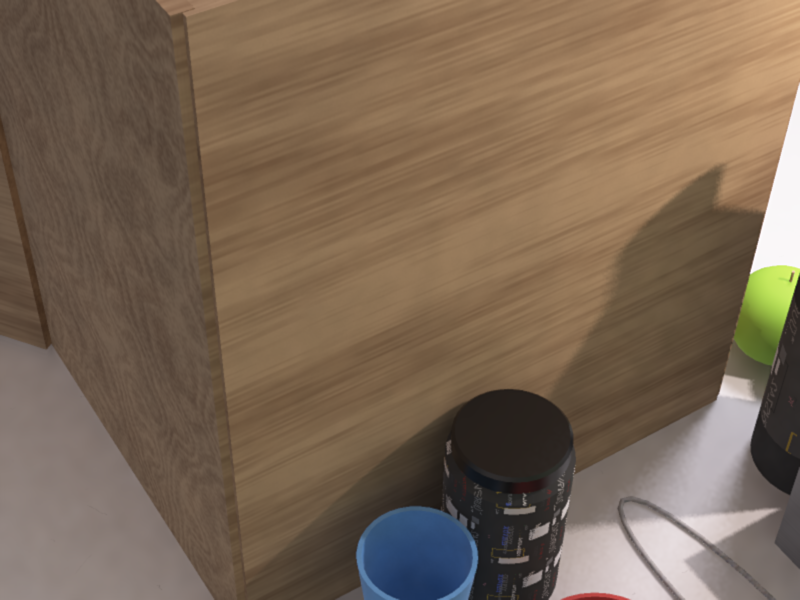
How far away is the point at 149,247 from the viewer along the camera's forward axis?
0.748m

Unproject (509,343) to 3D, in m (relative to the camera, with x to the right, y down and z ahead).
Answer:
(0.067, 0.027, 0.868)

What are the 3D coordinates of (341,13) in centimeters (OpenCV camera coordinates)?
(-2.6, -12.8, 63.0)

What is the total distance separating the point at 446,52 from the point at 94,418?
0.491 m

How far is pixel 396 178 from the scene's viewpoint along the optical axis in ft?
2.355

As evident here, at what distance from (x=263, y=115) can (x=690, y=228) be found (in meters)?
0.362

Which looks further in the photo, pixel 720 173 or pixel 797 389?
pixel 797 389

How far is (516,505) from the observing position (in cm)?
83.8

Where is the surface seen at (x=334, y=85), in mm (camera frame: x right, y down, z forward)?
(-30, -99, 655)

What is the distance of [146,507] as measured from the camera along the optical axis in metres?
0.992

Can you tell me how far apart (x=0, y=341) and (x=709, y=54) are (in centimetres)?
60.1

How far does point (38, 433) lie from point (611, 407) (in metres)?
0.418

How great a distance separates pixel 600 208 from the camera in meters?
0.834

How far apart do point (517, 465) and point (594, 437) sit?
18.1 centimetres

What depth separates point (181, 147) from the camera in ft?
2.090

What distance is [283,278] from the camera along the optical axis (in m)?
0.717

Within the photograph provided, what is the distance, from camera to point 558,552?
2.969 ft

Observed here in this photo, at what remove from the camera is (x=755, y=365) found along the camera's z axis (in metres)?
1.100

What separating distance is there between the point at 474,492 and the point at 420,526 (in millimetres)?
50

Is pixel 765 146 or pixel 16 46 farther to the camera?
pixel 765 146
